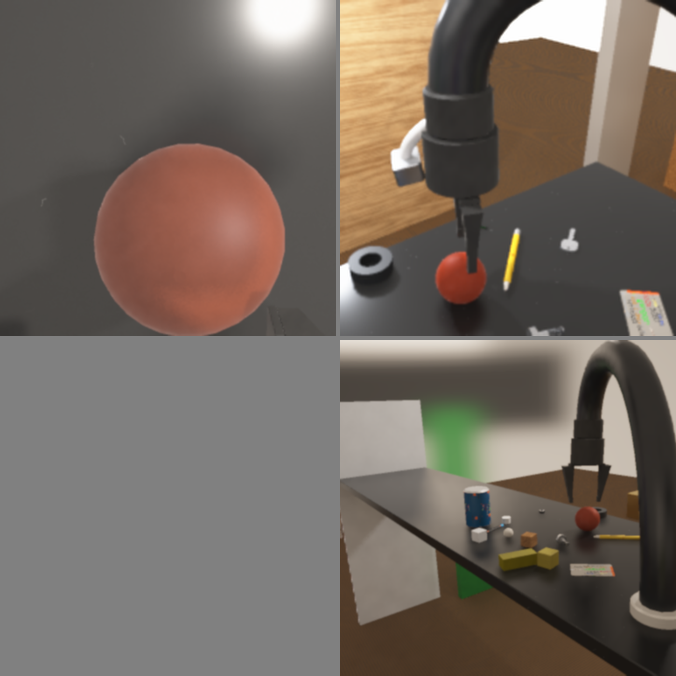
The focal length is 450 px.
**Estimate depth: the spot at [31, 323]. Give it in centimetres. Just the number.**
21.4

**Estimate depth: the spot at [30, 67]. Give it in centimetres. Just the number.**
19.2

**Estimate depth: the ball seen at [190, 240]. Give it in centimetres. Just the number.**
12.8

